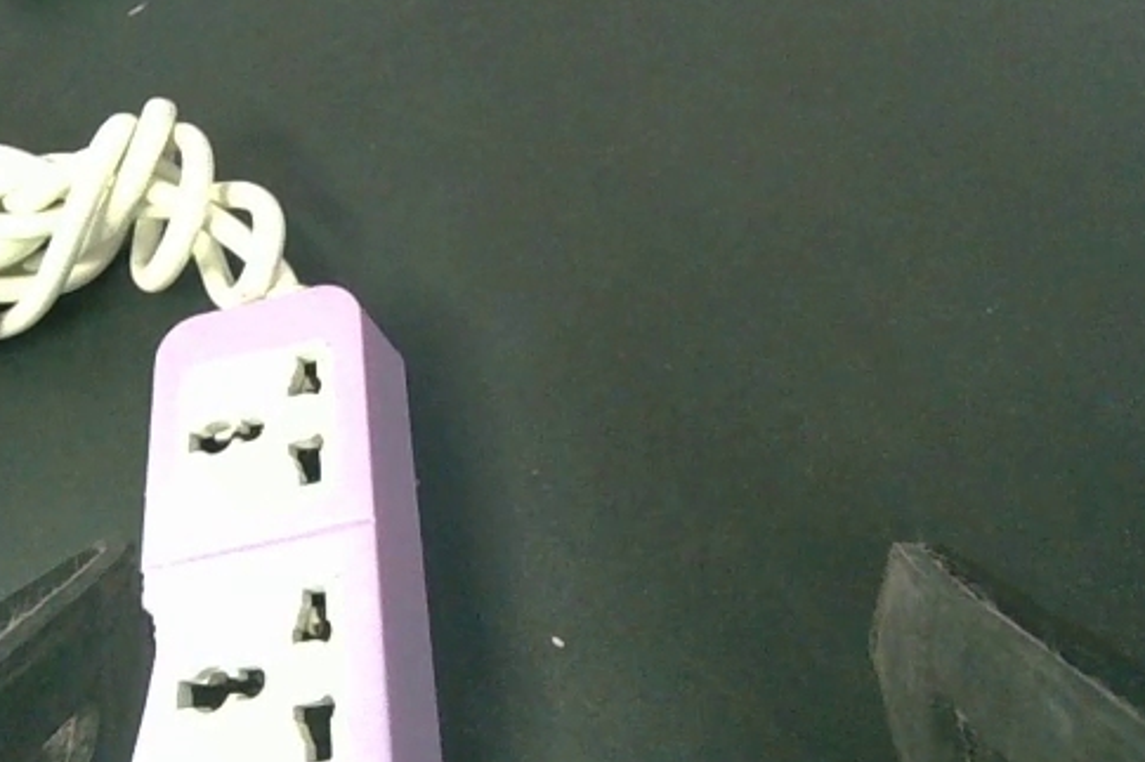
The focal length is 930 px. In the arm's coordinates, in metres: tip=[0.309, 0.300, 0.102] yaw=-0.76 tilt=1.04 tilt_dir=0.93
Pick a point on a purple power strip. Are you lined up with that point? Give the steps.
Purple power strip: at (293, 704)
Where the gripper would land if it went straight down: (613, 720)
Offset right in the picture ~ -0.054 m
Offset up in the picture ~ 0.000 m
Picture right, in the arm's axes = (cos(yaw), sin(yaw)) = (cos(-0.76), sin(-0.76)) = (0.725, -0.689)
Picture up, in the arm's axes = (-sin(yaw), cos(yaw)) = (0.689, 0.725)
Move = offset right * picture right + offset up * picture up = -0.054 * (0.725, -0.689) + 0.000 * (0.689, 0.725) = (-0.039, 0.037) m
Target = tip + move = (0.309, 0.300) + (-0.039, 0.037) = (0.270, 0.337) m
Distance to move = sqrt((-0.039)**2 + 0.037**2) = 0.054 m
Lined up (within 0.02 m)? 0.054 >= 0.02, so no
